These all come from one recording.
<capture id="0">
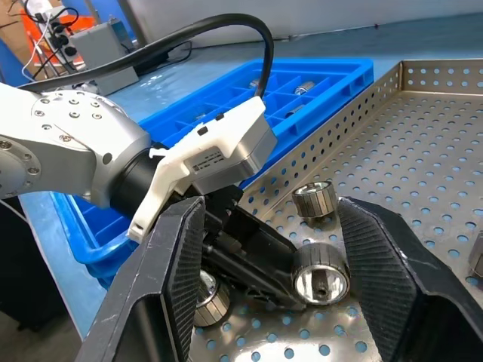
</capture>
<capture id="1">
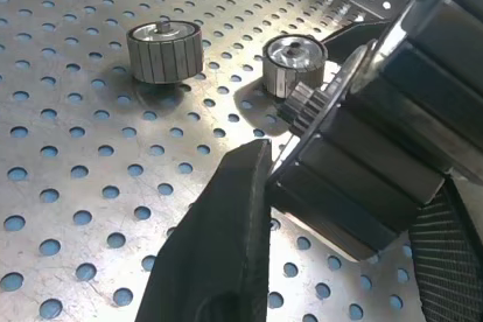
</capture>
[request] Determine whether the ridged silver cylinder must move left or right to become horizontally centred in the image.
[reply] Right
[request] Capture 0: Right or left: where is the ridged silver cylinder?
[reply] Right
